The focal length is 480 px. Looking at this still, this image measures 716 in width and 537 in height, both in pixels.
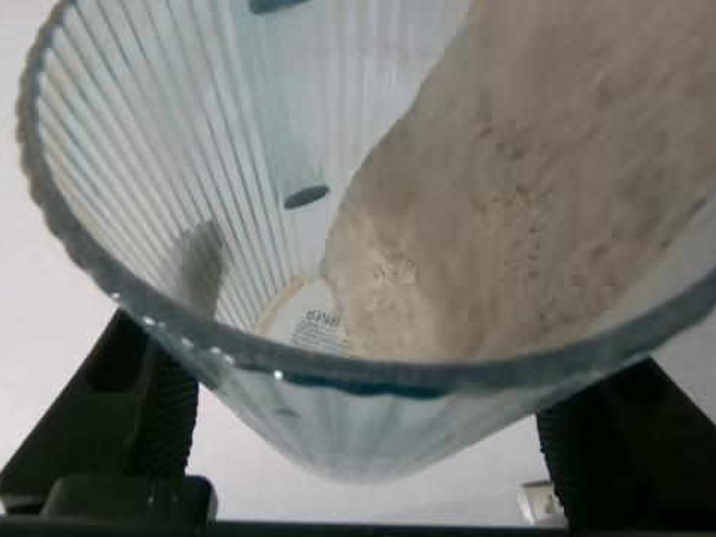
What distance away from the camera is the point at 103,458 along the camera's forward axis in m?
0.065

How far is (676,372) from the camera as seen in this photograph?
1.603ft

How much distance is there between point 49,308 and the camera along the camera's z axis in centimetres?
44.3

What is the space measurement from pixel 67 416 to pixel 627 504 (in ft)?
0.278

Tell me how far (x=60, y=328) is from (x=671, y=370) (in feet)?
2.000

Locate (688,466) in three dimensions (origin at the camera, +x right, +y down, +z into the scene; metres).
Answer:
(0.046, 0.028, 0.072)

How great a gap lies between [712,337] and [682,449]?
41.1 cm

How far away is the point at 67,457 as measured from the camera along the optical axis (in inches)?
2.55

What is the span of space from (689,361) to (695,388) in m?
0.026

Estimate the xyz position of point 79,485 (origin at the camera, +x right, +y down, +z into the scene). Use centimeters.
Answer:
(-3.5, 2.8, 5.8)

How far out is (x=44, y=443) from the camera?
0.066 m

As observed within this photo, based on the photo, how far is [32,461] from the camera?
0.064 m

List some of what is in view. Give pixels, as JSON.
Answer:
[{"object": "cup", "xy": [400, 224]}]

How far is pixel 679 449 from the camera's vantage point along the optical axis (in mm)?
74

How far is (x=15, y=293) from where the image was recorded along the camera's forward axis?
0.430 meters
